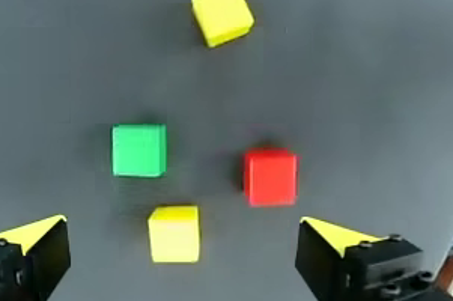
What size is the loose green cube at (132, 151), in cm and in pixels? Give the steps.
Physical size ≈ 3.4 cm
Opposite edges: (112, 151), (166, 151)
Size in pixels = 166 − 112 = 54 px
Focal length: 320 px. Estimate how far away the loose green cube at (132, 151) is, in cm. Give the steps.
Depth = focal length × physical size / size in pixels = 320 × 3.4 / 54 = 20.1 cm
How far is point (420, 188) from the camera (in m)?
0.203
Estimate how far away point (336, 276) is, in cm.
7.0
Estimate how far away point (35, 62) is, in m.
0.227
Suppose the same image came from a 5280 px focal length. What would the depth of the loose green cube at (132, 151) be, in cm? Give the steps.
Depth = focal length × physical size / size in pixels = 5280 × 3.4 / 54 = 332.4 cm
